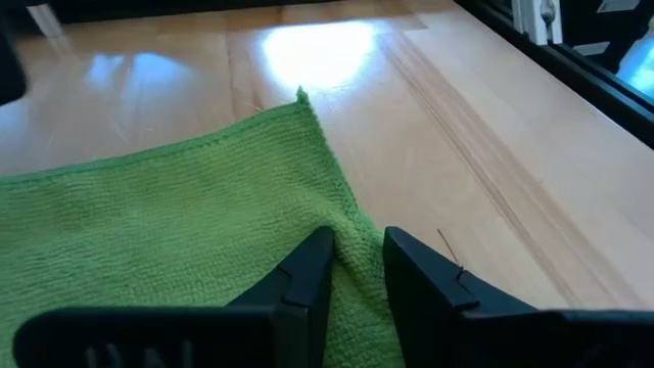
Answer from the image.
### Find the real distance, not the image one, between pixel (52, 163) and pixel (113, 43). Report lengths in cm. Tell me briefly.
About 12.3 cm apart.

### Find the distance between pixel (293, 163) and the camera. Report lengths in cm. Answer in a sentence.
It's 14.0 cm away.

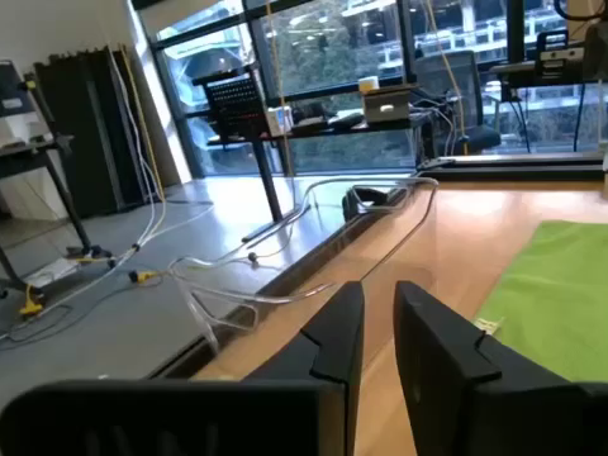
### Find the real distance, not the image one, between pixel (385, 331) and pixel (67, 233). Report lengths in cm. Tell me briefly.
About 436.7 cm apart.

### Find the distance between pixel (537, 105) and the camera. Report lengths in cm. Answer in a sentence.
It's 251.1 cm away.

